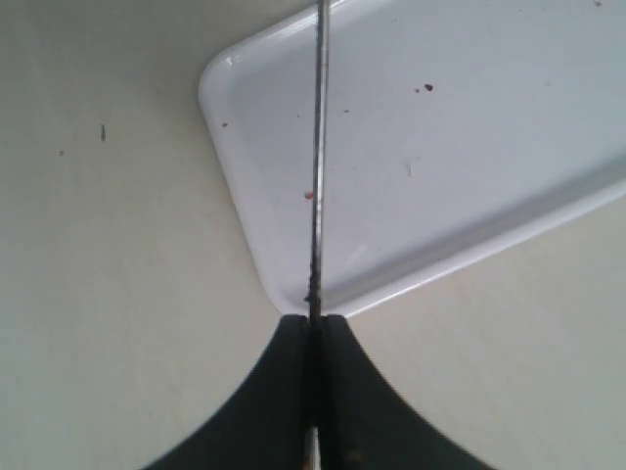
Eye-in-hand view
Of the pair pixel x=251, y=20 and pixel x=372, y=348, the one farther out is pixel x=251, y=20.
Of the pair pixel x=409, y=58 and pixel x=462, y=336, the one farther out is pixel x=409, y=58.
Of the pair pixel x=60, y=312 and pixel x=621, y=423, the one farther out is pixel x=60, y=312.
